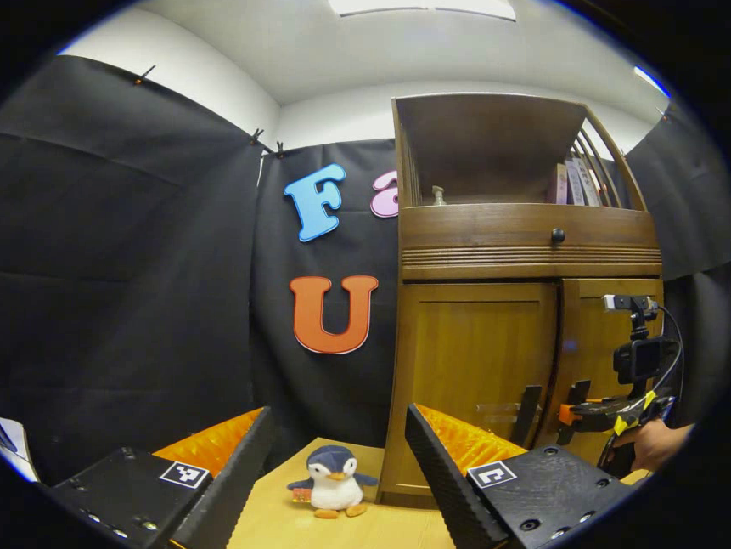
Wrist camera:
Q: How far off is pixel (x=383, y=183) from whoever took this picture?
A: 93.1 cm
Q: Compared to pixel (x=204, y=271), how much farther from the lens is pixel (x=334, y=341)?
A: 19.6 cm
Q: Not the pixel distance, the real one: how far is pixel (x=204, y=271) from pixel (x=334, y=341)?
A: 47.5 cm
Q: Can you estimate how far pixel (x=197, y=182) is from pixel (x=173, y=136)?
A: 19.6 cm
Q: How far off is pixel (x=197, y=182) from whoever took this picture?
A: 64.8 cm
